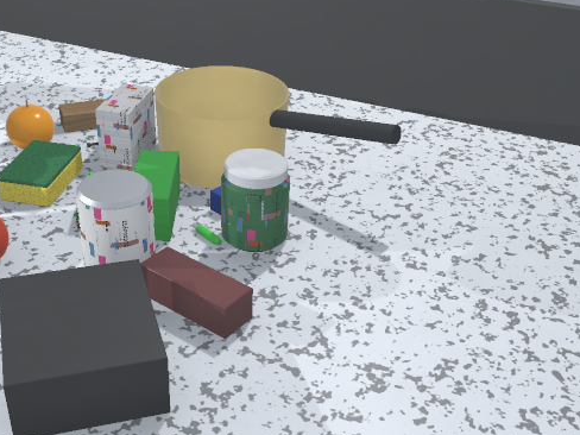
Input: What's the distance to the box at x=125, y=126 from the camera position?
Output: Roughly 101.5 centimetres from the viewpoint.
Input: What's the camera depth reading for the sponge at x=39, y=172?
Output: It's 97.1 centimetres away.
Input: Check if the spot at x=44, y=390 is closer to camera than the spot at x=229, y=75. Write 1 for yes and 0 for no.
Output: 1
Input: Who is nearer to the camera, the spot at x=0, y=228 or the spot at x=87, y=341?
Output: The spot at x=87, y=341 is in front.
